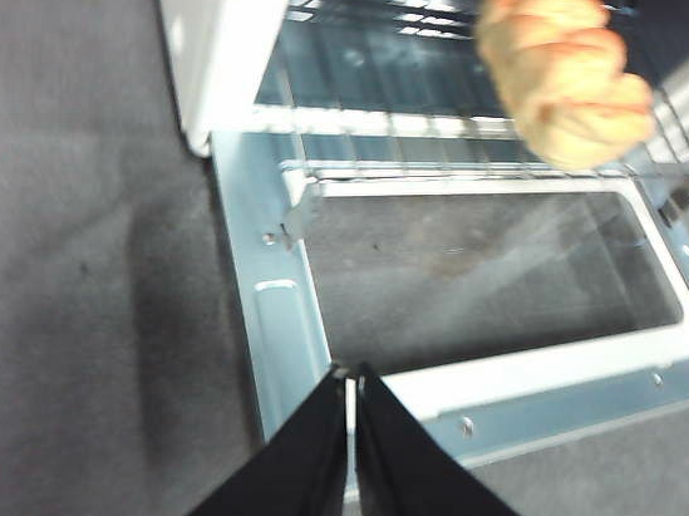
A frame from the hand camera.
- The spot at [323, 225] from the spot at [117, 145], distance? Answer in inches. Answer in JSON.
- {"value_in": 4.4}
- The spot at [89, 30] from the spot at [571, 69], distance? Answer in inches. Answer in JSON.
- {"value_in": 9.8}
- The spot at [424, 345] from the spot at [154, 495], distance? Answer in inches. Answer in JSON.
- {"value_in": 5.7}
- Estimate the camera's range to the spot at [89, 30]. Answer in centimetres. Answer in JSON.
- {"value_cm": 30.9}
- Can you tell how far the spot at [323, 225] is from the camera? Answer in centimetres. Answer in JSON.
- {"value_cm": 31.0}
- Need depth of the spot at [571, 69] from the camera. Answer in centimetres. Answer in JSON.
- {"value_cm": 25.0}
